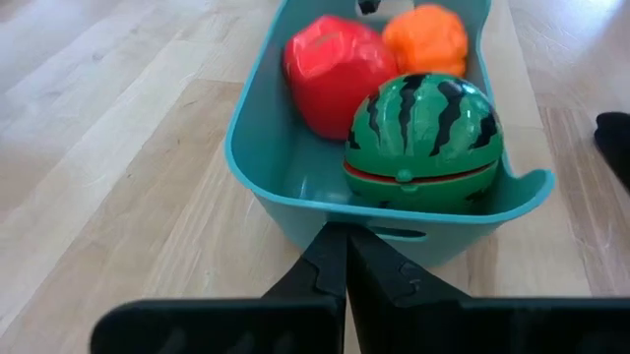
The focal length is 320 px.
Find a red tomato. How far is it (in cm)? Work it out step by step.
Pixel: (340, 62)
Edges: (300, 110), (367, 27)
Apparent span = sqrt((367 - 300)^2 + (110 - 27)^2) = 107 px
Physical span ≈ 5.2 cm
Depth = focal length * physical span / apparent span = 320 * 5.2 / 107 = 15.6 cm
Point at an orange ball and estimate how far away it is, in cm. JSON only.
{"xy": [425, 38], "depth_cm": 16.1}
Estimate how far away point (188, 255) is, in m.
0.15
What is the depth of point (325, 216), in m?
0.10
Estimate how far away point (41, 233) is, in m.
0.17
